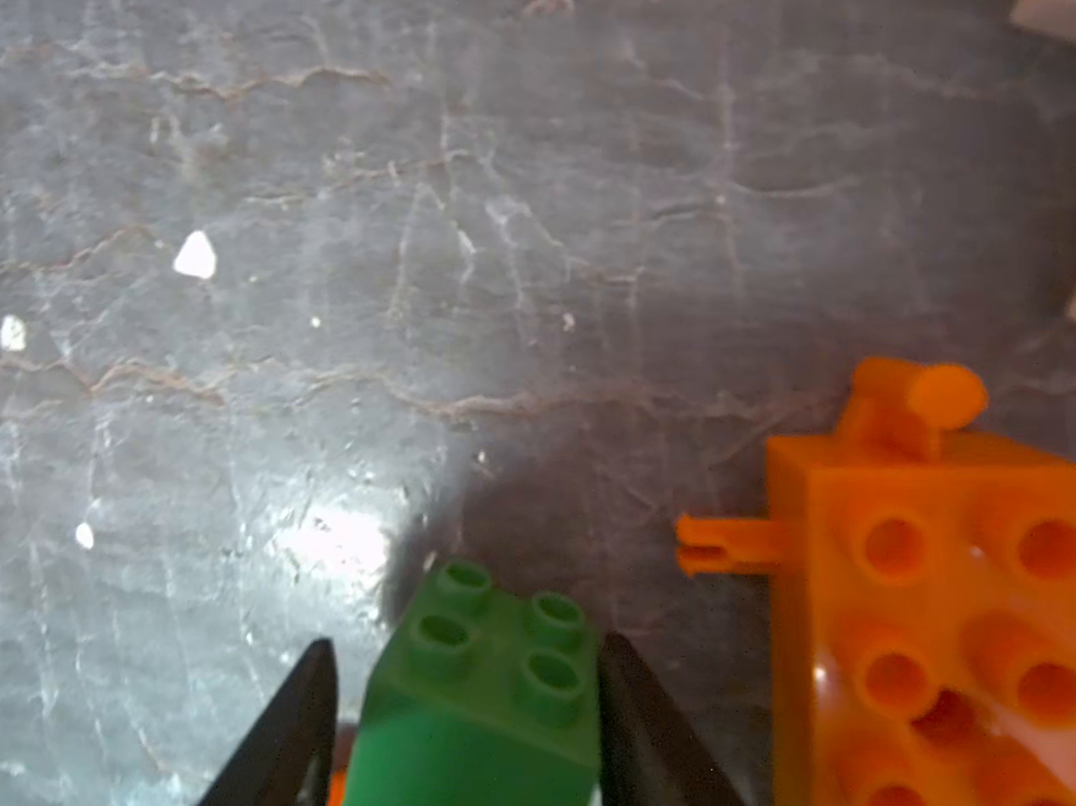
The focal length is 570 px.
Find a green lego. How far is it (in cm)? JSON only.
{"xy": [484, 700], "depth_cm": 7.5}
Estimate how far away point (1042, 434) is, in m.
0.085
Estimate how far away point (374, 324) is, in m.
0.106
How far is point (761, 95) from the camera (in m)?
0.089
